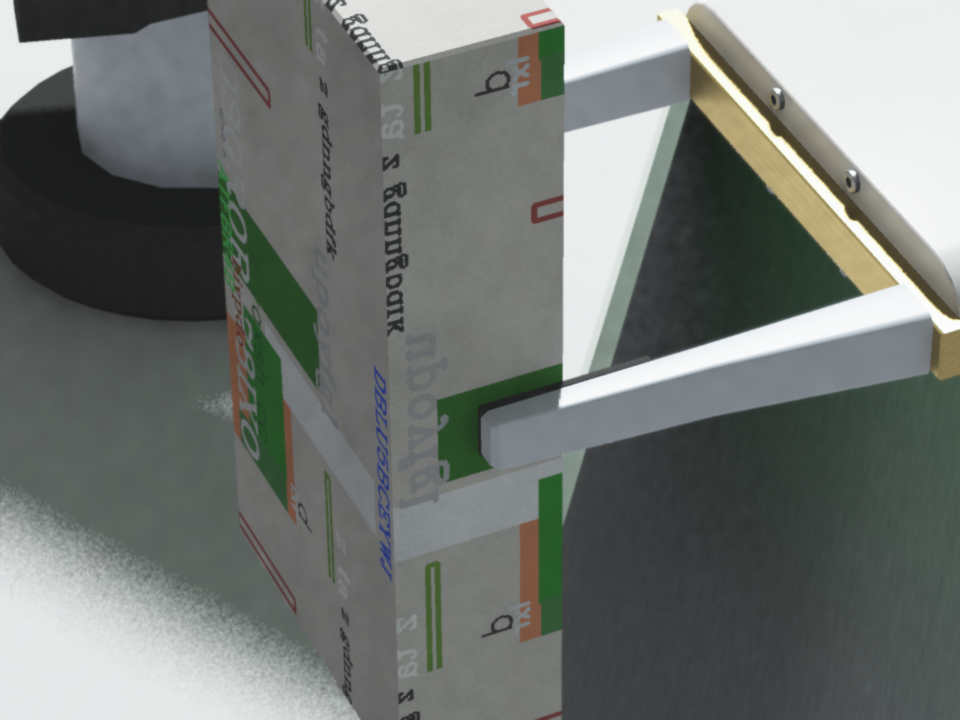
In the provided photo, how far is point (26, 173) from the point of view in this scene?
1294mm

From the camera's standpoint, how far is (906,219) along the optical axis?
0.822 meters

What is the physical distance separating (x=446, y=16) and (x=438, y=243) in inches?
1.79

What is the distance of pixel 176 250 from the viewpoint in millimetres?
1262

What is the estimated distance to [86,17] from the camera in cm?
124.4

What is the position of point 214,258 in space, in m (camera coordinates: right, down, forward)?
(-0.085, -0.032, 1.264)

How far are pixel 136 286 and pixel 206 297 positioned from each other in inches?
0.90

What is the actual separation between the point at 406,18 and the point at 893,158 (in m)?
0.141

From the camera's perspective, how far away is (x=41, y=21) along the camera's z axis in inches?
48.89

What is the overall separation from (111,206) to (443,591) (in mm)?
482

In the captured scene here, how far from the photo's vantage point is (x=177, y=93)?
126.7 cm

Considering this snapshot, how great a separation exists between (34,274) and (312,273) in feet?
1.656

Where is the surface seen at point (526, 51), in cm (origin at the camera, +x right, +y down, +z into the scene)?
(0.9, -5.8, 74.2)

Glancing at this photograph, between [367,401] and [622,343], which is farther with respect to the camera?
[622,343]

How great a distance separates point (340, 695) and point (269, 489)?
23.7cm

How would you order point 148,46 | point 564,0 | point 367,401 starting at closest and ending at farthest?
point 367,401 → point 148,46 → point 564,0

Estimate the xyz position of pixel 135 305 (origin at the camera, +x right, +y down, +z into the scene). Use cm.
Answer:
(-11.1, -1.8, 127.6)

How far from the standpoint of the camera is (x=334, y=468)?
0.826m

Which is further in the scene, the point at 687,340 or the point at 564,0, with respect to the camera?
the point at 687,340

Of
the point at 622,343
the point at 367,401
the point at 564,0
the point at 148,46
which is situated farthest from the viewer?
the point at 622,343

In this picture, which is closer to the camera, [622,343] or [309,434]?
[309,434]

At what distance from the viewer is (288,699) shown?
1.104 meters

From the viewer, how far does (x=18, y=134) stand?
131.8cm
